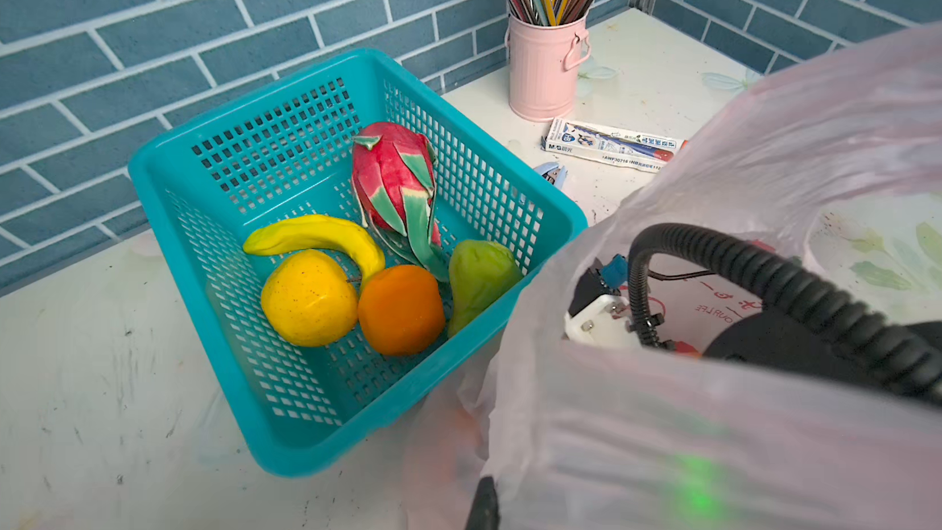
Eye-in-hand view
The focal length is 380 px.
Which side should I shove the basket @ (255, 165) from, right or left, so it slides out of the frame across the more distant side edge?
Left.
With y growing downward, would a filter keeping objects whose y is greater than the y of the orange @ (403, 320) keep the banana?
No.
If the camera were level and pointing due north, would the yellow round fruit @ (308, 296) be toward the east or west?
West.
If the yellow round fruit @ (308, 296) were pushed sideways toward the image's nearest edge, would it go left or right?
Left.
